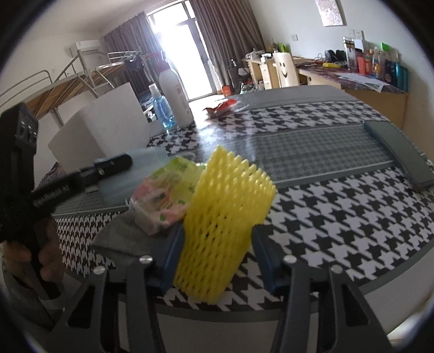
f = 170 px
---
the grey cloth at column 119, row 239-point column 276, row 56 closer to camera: the grey cloth at column 119, row 239
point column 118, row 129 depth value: 26 cm
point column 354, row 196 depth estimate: 13 cm
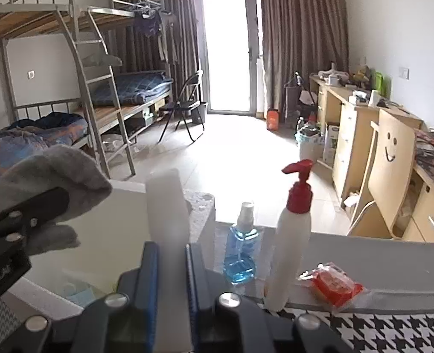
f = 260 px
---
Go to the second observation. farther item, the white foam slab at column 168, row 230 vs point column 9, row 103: point column 9, row 103
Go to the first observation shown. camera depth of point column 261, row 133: 26 cm
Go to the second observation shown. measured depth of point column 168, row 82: 340 cm
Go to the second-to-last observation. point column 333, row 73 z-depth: 52 cm
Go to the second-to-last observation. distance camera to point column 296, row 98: 34 cm
